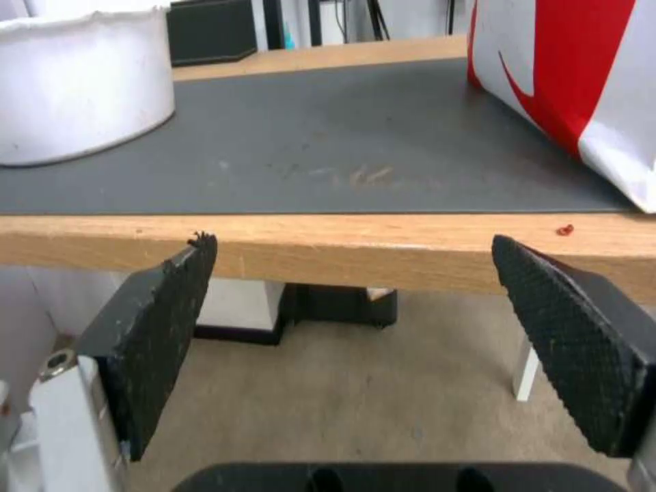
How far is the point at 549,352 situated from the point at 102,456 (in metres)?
0.111

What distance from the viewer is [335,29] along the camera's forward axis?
1839mm

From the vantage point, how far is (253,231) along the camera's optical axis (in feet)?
0.738

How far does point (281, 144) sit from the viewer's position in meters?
0.332

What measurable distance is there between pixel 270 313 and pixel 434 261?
111.9 centimetres

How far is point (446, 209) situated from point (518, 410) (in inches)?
41.60

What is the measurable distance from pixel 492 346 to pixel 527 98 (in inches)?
43.89

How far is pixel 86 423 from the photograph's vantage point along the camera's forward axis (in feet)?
0.215

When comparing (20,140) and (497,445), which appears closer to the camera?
(20,140)

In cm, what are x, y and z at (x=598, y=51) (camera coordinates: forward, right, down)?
(18.0, 14.6, -7.8)

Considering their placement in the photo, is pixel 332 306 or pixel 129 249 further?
pixel 332 306

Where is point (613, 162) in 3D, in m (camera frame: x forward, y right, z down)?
(0.182, 0.157, -0.033)

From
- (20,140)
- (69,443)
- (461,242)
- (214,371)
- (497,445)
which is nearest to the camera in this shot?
(69,443)

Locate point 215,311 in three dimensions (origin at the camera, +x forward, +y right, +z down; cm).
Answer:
(130.1, -44.3, 20.4)

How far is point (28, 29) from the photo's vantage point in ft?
0.909

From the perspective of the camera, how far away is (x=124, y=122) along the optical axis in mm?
351

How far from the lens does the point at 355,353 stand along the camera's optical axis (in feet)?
4.072

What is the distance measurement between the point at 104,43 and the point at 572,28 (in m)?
0.378

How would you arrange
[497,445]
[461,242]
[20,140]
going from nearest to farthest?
[461,242] < [20,140] < [497,445]

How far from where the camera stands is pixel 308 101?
0.438 metres

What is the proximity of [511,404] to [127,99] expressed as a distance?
117.6 cm

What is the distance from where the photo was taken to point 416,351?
1.228 m
